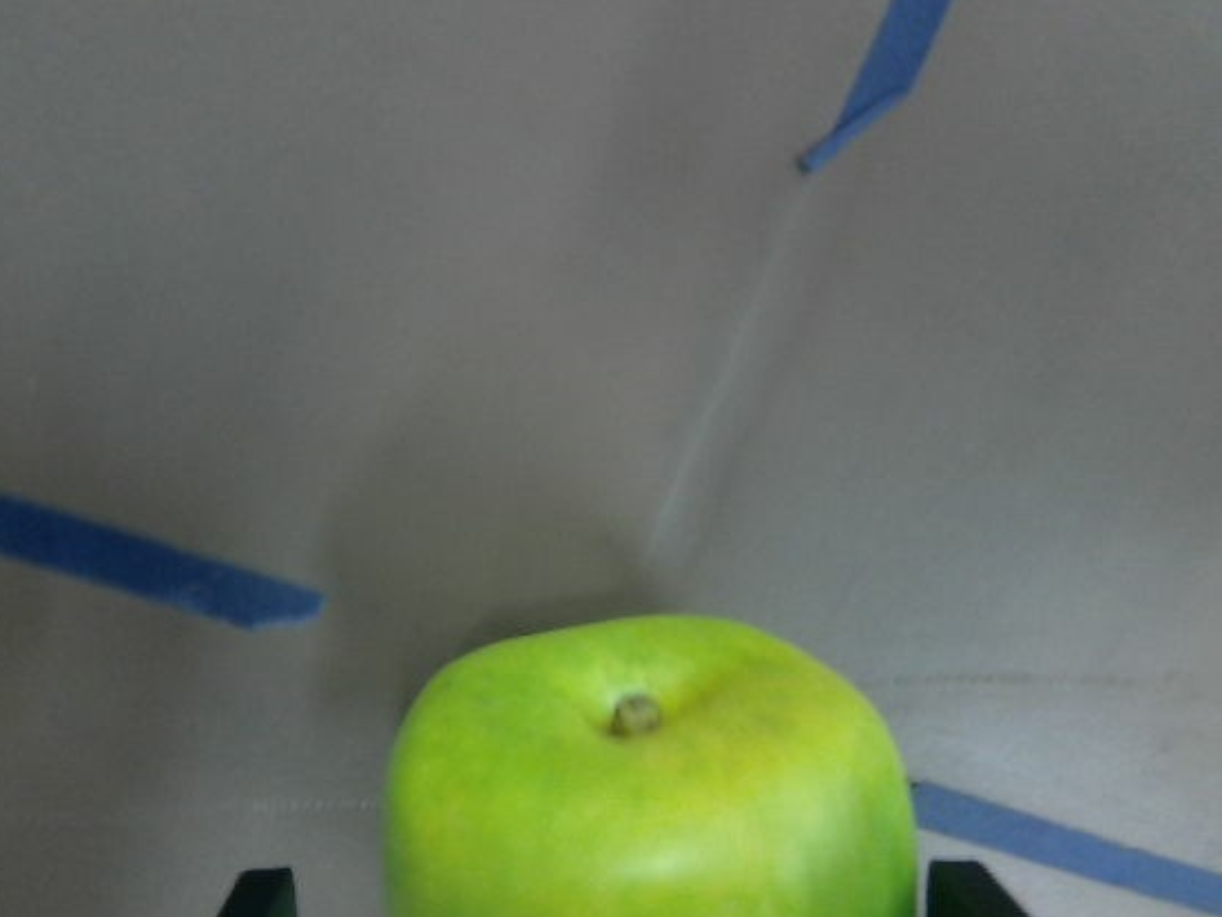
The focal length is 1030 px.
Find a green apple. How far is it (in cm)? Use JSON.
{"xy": [654, 833], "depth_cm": 13.2}
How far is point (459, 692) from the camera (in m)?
0.158
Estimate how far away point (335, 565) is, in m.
0.177
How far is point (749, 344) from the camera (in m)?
0.180
